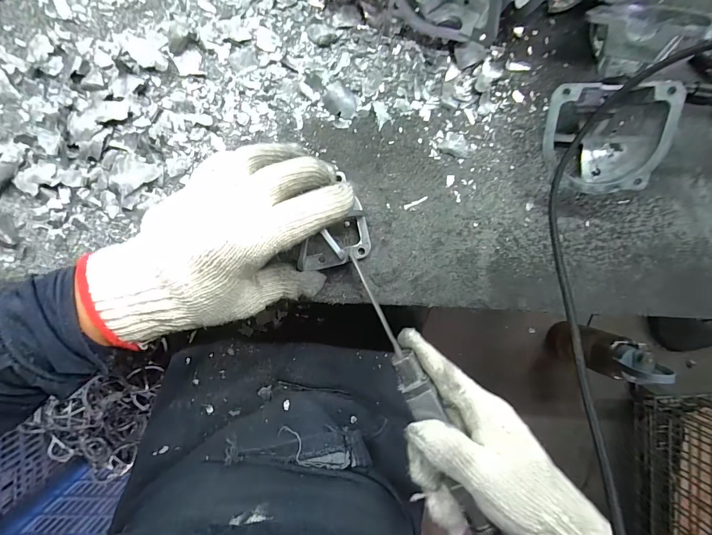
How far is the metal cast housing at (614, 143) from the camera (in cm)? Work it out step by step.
Opposite edges: (544, 128), (677, 128)
Actual size ≈ 10.5 cm
Apparent size = 677 - 544 = 133 px
Focal length ≈ 340 px
Distance from the camera = focal length × actual size / apparent size = 340 × 10.5 / 133 = 26.8 cm
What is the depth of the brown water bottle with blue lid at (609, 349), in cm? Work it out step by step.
Opposite edges: (547, 332), (675, 377)
Actual size ≈ 38.2 cm
Apparent size = √((675 - 547)² + (377 - 332)²) = 136 px
Distance from the camera = focal length × actual size / apparent size = 340 × 38.2 / 136 = 95.5 cm
